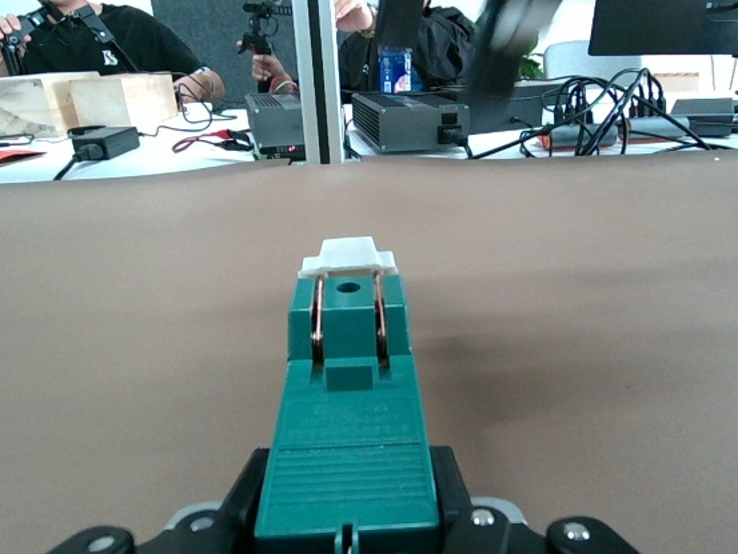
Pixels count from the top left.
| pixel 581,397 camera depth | 0.196 metres |
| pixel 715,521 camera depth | 0.142 metres |
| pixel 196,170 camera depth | 0.592 metres |
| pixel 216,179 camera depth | 0.548 metres |
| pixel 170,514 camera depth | 0.157 metres |
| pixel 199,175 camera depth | 0.571 metres |
